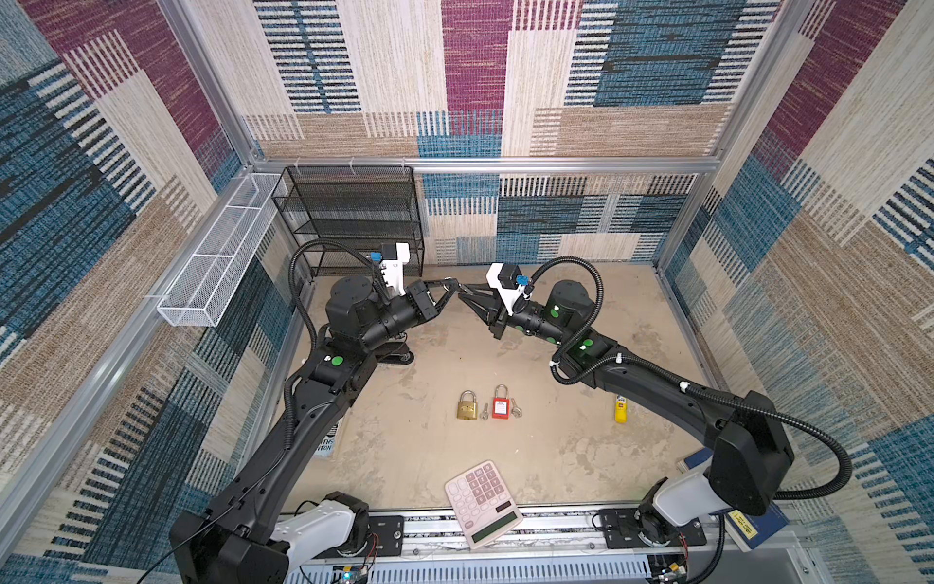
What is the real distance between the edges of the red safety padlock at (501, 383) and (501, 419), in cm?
9.3
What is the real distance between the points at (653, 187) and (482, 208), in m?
0.500
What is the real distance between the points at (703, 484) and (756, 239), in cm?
63.2
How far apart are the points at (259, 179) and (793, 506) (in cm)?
144.6
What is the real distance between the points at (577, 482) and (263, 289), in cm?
92.9
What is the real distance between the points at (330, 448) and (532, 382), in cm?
51.2
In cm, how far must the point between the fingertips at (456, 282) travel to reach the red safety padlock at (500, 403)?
38.8
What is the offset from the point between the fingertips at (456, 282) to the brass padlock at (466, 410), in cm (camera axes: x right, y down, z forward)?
1.6, 29.7, 24.2
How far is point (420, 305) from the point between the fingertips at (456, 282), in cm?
10.6
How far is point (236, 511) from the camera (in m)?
0.390
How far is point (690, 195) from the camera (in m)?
1.075
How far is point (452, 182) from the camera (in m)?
1.046
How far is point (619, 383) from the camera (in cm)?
55.4
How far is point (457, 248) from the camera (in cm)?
122.9
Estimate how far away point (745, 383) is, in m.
0.909
